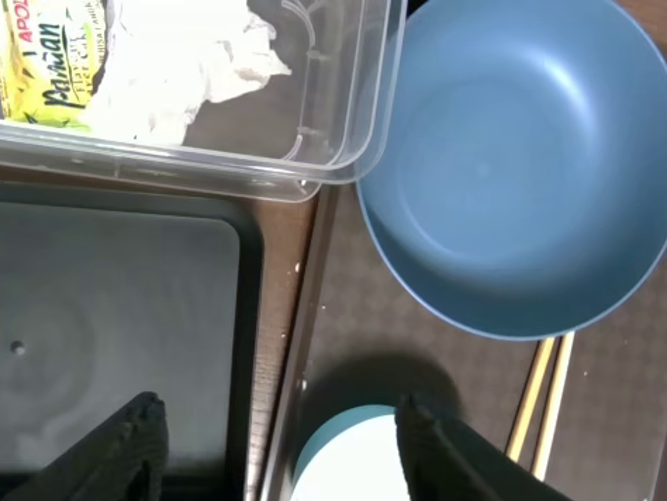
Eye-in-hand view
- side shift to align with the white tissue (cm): 4.7 to the left
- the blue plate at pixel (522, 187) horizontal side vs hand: right
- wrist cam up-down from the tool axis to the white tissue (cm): 6.0 up
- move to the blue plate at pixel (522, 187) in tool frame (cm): 16.2 to the right, 2.1 down, 21.9 forward
